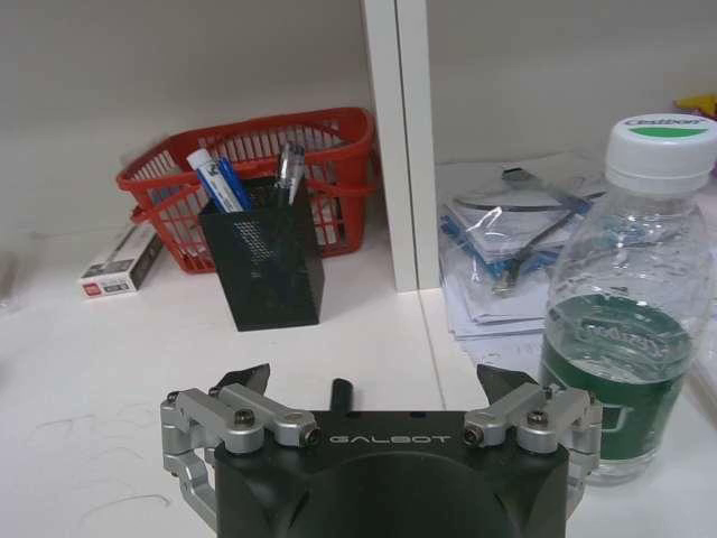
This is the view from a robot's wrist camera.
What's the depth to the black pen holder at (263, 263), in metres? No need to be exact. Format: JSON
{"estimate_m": 0.34}
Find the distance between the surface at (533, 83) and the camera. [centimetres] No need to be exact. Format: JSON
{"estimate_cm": 52}
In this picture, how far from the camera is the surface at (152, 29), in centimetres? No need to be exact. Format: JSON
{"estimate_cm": 49}
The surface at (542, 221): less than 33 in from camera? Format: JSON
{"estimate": true}
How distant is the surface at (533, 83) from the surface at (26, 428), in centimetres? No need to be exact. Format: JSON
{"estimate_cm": 60}
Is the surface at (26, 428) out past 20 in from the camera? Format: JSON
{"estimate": false}
